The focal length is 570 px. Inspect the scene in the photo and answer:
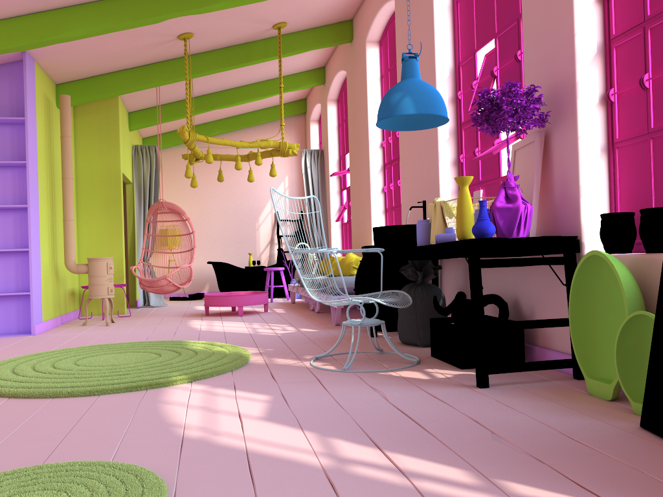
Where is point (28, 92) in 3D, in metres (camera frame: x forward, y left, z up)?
(6.24, 3.29, 1.77)

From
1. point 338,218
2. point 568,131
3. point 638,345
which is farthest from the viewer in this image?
point 338,218

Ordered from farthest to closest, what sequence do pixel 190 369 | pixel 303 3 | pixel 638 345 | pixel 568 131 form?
pixel 303 3
pixel 190 369
pixel 568 131
pixel 638 345

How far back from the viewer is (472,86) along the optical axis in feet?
16.3

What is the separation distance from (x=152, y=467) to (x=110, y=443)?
1.26ft

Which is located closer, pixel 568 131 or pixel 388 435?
pixel 388 435

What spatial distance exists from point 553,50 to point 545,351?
1.87m

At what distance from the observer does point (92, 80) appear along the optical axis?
747cm

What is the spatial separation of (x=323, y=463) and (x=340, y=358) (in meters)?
2.10

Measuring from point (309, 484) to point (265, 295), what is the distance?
6018mm

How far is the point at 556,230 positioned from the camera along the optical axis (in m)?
3.54

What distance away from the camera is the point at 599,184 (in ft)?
10.9

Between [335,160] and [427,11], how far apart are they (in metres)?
4.82

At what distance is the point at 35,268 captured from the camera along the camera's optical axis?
6295 mm

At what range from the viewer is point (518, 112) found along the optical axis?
3.47 metres

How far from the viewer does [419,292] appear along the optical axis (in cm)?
462

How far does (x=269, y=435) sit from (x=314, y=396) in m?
0.68

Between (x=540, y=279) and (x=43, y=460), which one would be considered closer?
(x=43, y=460)

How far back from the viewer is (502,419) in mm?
2521

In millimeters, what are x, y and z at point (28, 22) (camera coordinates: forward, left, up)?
(5446, 2871, 2203)

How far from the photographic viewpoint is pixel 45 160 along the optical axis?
6805 mm

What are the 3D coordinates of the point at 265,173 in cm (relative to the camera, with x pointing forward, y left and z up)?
(1214, 139, 172)

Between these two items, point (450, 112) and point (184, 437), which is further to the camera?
point (450, 112)
